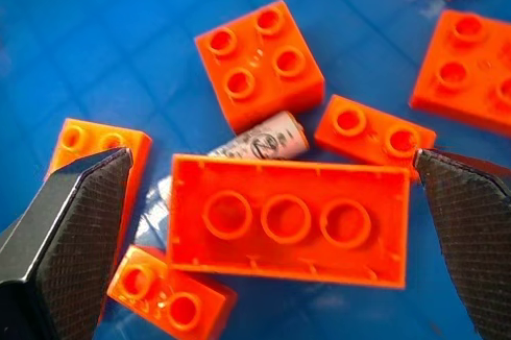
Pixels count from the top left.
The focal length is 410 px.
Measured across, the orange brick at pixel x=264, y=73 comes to 3.3 centimetres.
